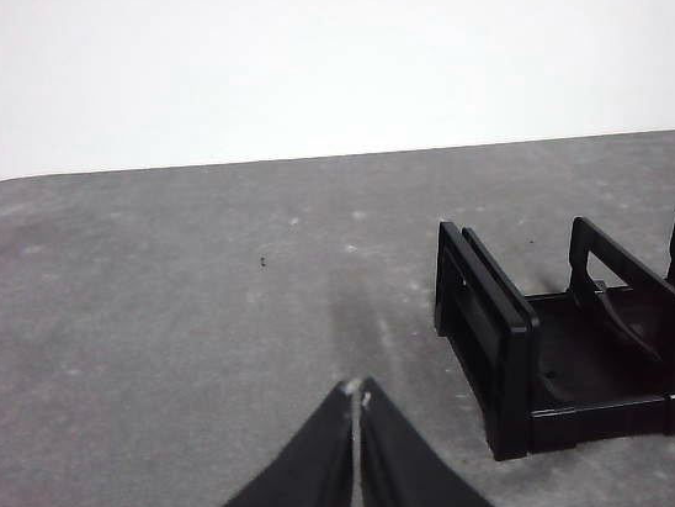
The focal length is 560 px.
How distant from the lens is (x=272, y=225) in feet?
1.785

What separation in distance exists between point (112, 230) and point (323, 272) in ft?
0.764

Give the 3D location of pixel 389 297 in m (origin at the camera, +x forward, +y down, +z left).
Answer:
(0.413, 0.033, -0.039)

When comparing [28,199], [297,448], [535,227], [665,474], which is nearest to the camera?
[297,448]

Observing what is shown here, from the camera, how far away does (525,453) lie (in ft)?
0.895

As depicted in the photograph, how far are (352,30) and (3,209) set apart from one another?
0.441 meters

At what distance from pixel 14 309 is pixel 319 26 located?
17.76 inches

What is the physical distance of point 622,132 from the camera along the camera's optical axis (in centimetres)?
75.6

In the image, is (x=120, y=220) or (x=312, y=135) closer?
(x=120, y=220)

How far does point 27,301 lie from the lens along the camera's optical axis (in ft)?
1.440

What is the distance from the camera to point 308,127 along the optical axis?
72.1cm

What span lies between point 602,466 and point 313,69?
0.560 m

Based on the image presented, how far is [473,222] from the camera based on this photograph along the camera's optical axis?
1.723ft

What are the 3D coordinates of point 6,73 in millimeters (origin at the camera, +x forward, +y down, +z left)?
(668, -208, 383)

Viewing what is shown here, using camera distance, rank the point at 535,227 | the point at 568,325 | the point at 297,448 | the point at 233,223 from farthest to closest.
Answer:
the point at 233,223 > the point at 535,227 > the point at 568,325 > the point at 297,448

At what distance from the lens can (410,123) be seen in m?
0.729

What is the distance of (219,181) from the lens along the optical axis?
662mm

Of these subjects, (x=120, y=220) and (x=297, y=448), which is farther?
(x=120, y=220)

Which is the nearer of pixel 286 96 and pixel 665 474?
pixel 665 474

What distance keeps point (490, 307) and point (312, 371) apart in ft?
0.419

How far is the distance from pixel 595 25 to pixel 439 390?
0.582 m

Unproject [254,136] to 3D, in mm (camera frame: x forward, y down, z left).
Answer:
(721, -149, 106)

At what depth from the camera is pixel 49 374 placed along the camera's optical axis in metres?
0.357
